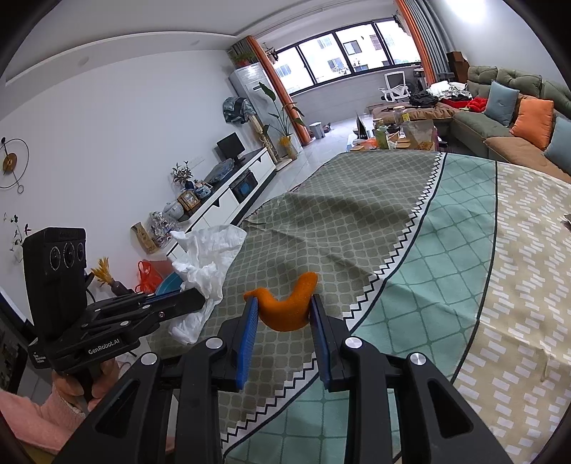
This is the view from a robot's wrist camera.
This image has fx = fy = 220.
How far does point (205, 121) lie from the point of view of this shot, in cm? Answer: 225 cm.
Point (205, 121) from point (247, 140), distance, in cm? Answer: 78 cm.
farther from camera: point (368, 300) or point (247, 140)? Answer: Point (247, 140).
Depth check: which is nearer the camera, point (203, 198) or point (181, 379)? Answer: Point (181, 379).
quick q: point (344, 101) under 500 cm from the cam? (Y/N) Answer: Y.
